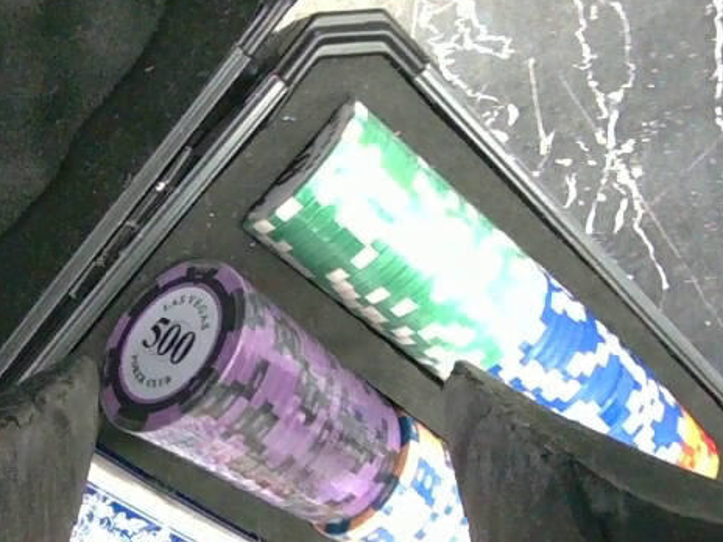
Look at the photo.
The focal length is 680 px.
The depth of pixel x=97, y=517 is 15 cm.
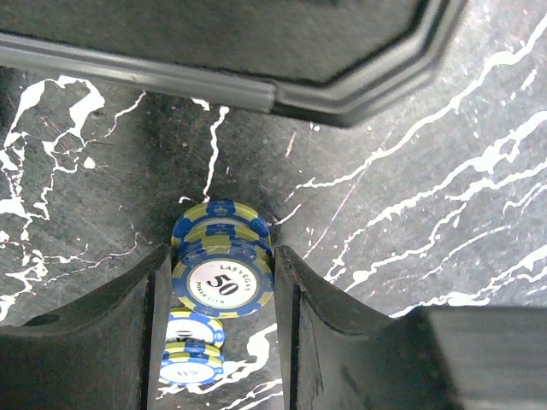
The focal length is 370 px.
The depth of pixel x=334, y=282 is 17 cm.
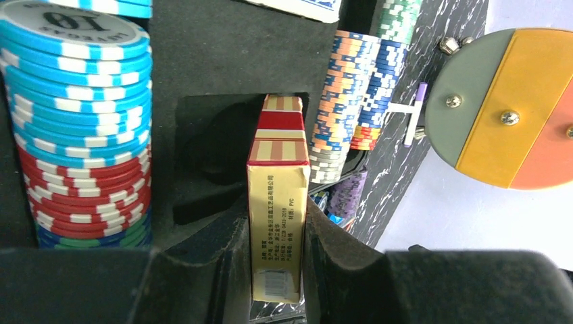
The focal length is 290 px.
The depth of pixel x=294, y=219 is 11 cm.
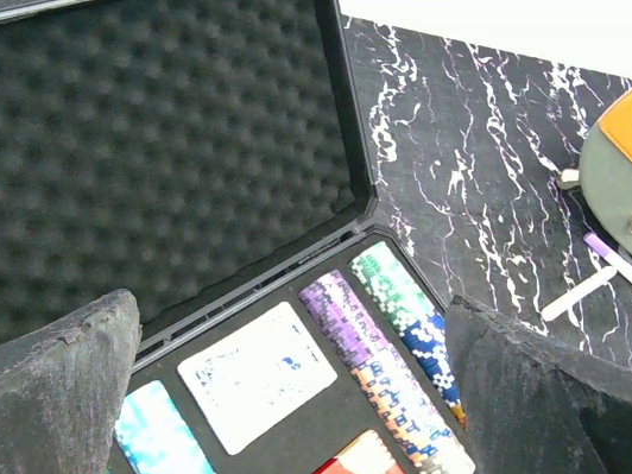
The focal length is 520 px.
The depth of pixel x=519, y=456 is 10 cm.
